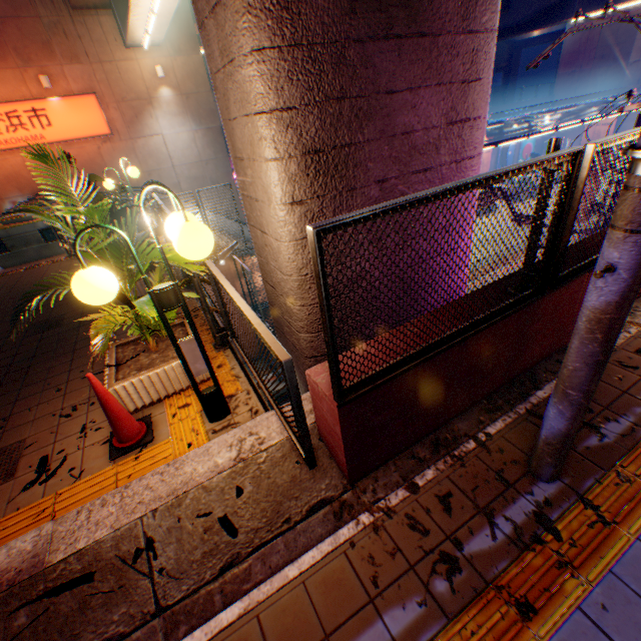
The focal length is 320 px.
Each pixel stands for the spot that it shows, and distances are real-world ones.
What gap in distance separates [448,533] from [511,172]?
255 centimetres

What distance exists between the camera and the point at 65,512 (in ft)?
8.87

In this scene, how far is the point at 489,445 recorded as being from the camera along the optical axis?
9.53 ft

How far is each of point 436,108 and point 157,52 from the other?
1760 centimetres

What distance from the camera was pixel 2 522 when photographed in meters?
2.72

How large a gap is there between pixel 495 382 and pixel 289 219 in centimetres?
267

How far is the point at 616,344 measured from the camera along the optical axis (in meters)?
3.75

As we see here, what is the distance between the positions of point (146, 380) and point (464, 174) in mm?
4543

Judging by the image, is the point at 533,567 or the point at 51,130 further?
the point at 51,130

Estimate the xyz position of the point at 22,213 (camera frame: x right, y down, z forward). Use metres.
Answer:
(-2.59, -0.93, 2.78)

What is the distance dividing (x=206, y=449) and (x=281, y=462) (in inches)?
29.1

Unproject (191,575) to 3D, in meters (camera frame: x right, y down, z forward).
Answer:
(-0.92, 1.82, 2.29)

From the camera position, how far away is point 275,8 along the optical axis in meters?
2.47

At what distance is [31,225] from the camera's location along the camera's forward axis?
9.34m

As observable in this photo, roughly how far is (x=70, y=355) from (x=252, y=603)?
452 centimetres

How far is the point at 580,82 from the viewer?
106 feet

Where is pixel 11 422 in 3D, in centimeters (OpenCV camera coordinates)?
(-364, 120, 378)

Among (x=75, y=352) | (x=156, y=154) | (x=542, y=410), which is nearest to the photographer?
(x=542, y=410)

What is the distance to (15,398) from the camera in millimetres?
4156

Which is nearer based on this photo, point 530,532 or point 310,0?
point 530,532

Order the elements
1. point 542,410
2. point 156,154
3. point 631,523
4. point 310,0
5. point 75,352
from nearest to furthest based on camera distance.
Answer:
1. point 631,523
2. point 310,0
3. point 542,410
4. point 75,352
5. point 156,154

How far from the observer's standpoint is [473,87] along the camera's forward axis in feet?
11.9

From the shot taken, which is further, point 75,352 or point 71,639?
point 75,352
